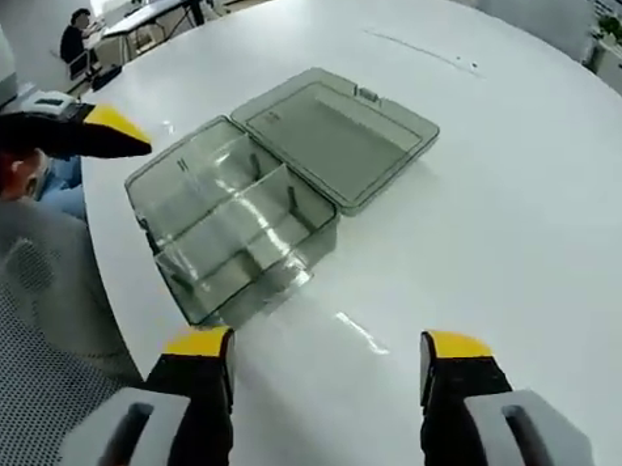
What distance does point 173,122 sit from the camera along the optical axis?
0.327 metres

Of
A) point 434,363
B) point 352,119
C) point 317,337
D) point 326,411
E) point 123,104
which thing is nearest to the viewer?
point 434,363

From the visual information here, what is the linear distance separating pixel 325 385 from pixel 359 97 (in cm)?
25.1

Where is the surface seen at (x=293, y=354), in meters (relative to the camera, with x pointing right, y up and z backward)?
(-0.012, -0.082, -0.174)

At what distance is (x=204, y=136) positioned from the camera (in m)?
0.238

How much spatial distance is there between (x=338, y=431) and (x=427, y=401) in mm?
102

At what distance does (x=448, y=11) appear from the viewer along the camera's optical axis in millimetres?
564

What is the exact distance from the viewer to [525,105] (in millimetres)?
294

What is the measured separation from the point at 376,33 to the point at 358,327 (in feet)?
1.759

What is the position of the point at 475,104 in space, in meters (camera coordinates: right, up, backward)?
(0.224, 0.170, -0.295)

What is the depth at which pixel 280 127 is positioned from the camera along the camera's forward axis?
0.768 feet

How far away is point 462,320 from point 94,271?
0.353 metres

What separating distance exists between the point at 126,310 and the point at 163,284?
0.151ft

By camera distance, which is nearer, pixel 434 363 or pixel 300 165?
pixel 434 363

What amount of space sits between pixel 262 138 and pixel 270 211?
6.9cm

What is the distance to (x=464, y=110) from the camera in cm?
28.8

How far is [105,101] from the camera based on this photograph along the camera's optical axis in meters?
0.423

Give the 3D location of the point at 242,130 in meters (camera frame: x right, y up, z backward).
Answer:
(-0.060, 0.089, -0.225)

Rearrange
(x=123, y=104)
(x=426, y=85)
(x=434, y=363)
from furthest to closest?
1. (x=123, y=104)
2. (x=426, y=85)
3. (x=434, y=363)

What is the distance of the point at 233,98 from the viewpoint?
1.107 ft

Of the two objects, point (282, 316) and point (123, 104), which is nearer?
point (282, 316)

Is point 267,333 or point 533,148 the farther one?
point 533,148

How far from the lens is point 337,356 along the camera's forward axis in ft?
0.560
